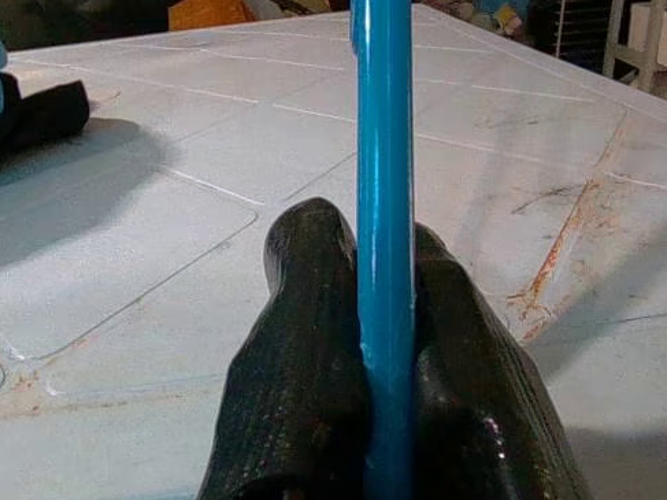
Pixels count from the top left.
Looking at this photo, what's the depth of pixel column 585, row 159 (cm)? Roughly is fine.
About 29 centimetres.
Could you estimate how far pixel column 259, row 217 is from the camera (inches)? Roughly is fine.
Maybe 10 inches.
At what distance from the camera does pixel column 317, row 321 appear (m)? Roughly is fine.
I'd estimate 0.07 metres.
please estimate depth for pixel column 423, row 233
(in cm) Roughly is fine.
It's 9 centimetres away.
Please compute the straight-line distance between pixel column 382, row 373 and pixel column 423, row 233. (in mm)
Just about 38 millimetres.
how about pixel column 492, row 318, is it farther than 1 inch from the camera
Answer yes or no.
yes
